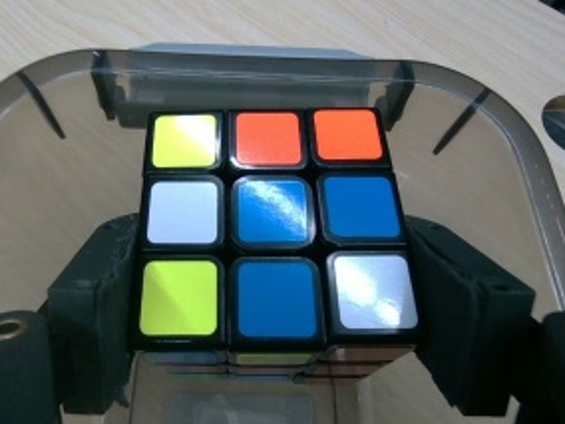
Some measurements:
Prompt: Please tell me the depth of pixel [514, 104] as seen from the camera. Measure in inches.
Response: Somewhere near 12.0 inches.

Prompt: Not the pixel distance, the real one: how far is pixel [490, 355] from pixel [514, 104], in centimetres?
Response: approx 27.8 centimetres

